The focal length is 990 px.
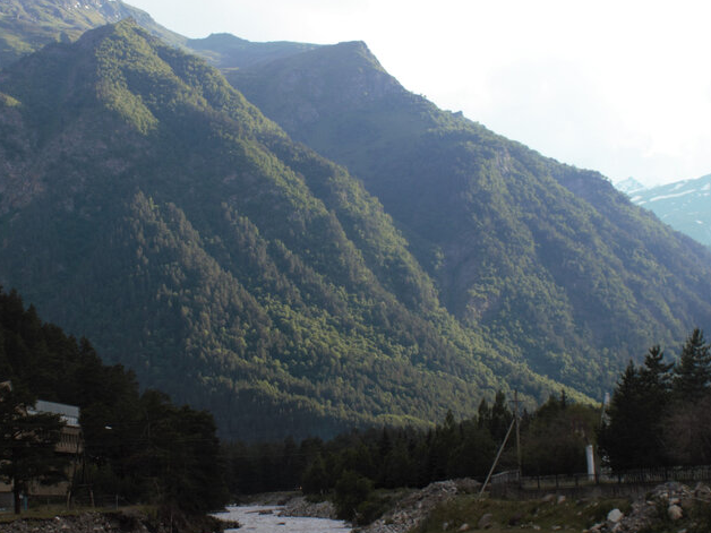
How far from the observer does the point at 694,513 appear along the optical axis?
41.4m

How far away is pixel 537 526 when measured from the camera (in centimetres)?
5440

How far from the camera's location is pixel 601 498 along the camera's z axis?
179 feet

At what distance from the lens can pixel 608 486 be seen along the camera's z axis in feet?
249

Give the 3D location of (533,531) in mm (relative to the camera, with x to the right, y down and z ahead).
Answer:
(9230, 13832, 52792)

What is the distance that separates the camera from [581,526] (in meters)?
50.0

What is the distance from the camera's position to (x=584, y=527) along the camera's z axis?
49262 mm

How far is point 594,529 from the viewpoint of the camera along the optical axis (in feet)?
153

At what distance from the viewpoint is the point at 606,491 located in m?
71.2

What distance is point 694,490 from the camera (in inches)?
1852
